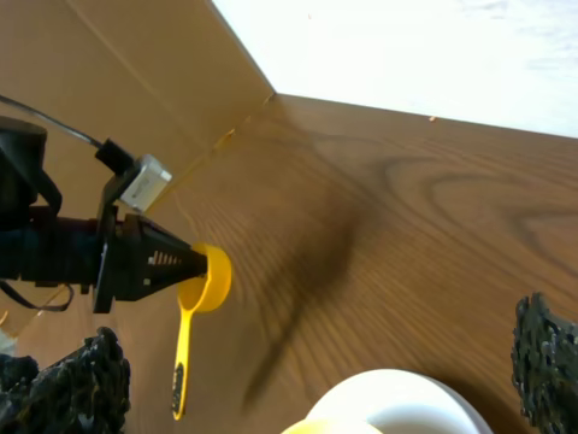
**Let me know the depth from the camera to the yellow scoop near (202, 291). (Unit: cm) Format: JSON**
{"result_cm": 35.7}

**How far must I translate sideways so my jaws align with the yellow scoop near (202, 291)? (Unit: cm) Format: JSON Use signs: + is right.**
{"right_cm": -9.5}

